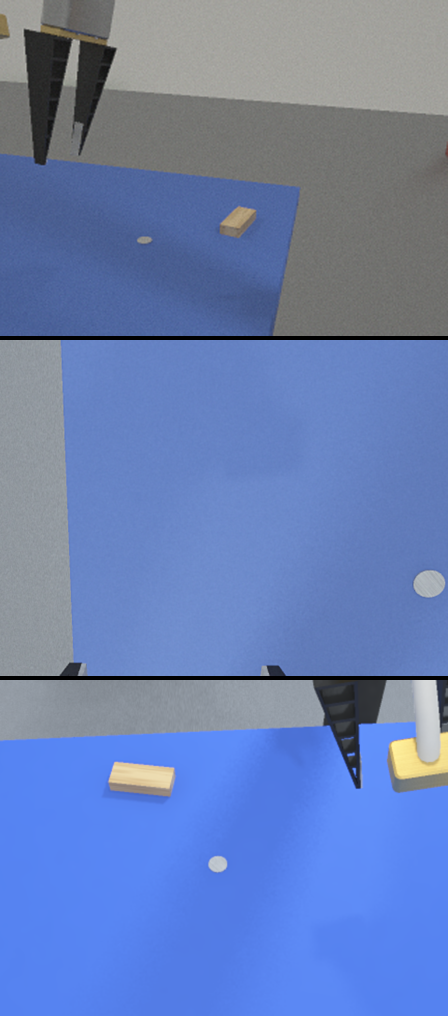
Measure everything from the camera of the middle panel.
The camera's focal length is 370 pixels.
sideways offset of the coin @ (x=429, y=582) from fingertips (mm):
right by 181
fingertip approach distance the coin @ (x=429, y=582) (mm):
135
